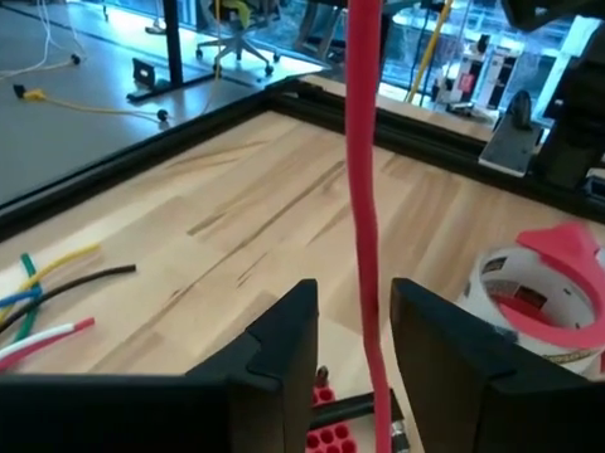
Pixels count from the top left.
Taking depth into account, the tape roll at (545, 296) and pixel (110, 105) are 2663 mm apart.
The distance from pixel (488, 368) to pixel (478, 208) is 388 mm.
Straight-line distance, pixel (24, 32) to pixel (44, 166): 2343 mm.
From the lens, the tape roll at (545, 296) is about 285 mm away.
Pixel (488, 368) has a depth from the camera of 59 mm.
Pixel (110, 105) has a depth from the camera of 2459 mm.
